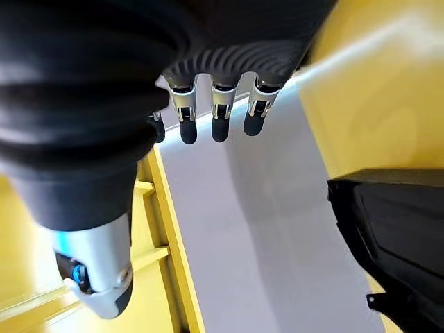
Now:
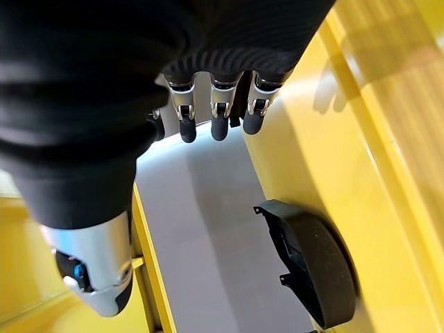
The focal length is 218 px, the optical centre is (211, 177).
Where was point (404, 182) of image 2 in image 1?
out of view
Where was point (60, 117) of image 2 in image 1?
on the gripper
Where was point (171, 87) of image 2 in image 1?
on the gripper
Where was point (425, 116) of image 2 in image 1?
out of view
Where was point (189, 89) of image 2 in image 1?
on the gripper
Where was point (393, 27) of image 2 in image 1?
out of view
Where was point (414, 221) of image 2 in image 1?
out of view
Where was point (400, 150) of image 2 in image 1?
out of view
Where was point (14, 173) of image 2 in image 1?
on the gripper
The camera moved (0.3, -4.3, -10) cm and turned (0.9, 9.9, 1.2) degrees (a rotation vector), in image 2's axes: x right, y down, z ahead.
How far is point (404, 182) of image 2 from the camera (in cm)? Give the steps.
In image 1: out of view, so can't triangulate
Depth ~ 12.9 cm
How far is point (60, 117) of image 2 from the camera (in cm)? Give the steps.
In image 1: it moves with the camera, so can't triangulate
Depth ~ 4.6 cm
